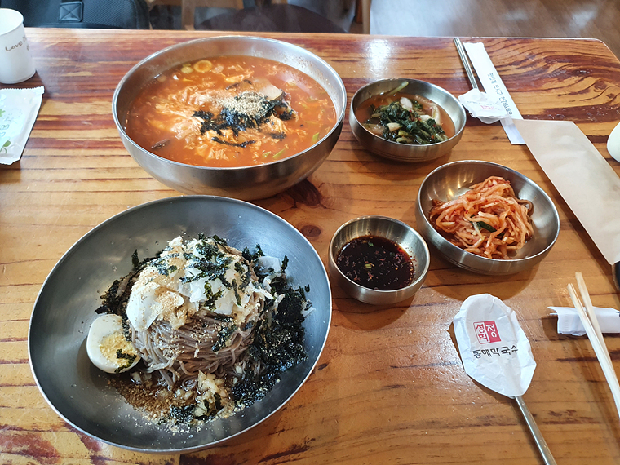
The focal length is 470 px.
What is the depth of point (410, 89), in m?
0.51
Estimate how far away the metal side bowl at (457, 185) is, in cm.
44.1
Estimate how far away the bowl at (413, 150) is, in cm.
53.5
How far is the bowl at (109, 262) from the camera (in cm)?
35.4
